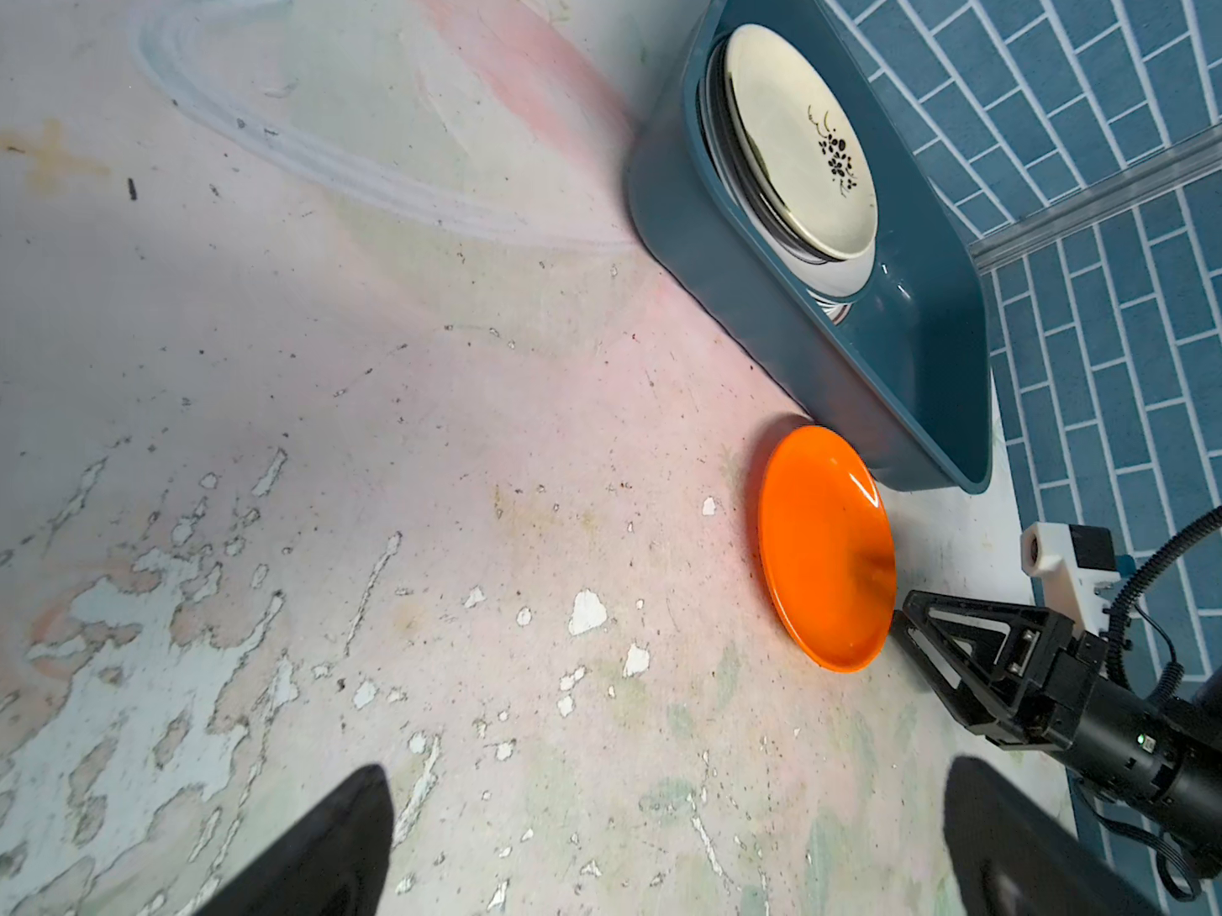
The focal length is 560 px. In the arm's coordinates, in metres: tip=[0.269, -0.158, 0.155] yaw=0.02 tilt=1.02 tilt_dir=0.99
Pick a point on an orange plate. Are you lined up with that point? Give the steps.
Orange plate: at (824, 525)
Spot straight below the gripper: (374, 722)
Offset right in the picture ≈ 0.274 m
Offset up in the picture ≈ 0.099 m
Picture right, in the arm's axes = (cos(yaw), sin(yaw)) = (cos(0.02), sin(0.02)) = (1.000, 0.020)
Picture up, in the arm's axes = (-sin(yaw), cos(yaw)) = (-0.020, 1.000)
Move = offset right × picture right + offset up × picture up = 0.274 × (1.000, 0.020) + 0.099 × (-0.020, 1.000) = (0.272, 0.104) m
Target = tip + move = (0.269, -0.158) + (0.272, 0.104) = (0.541, -0.054) m
Distance to move = √(0.272² + 0.104²) = 0.291 m
Lined up (within 0.02 m)? 0.291 ≥ 0.02, so no
